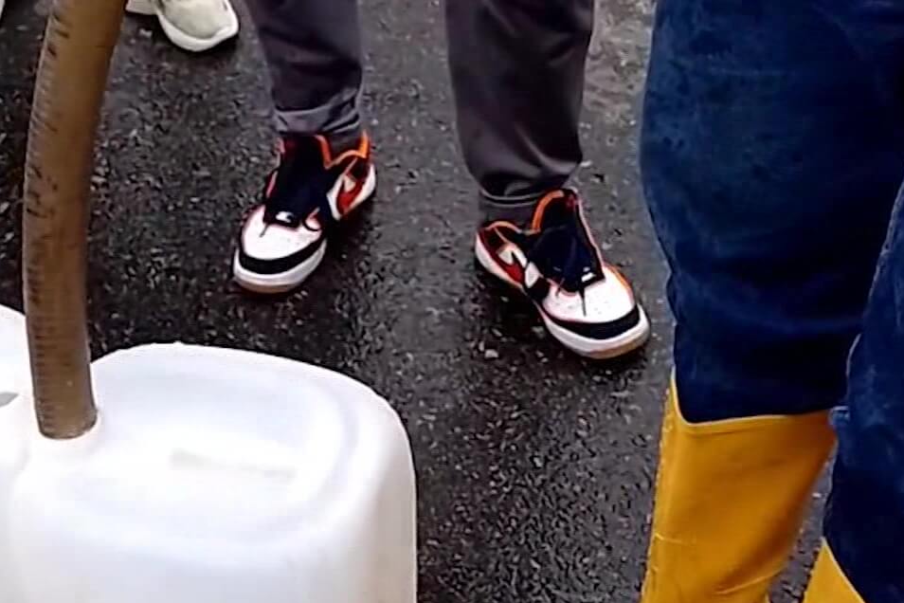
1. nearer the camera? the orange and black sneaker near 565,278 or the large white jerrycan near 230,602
The large white jerrycan.
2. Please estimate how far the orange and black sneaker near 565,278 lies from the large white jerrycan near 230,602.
74.1cm.
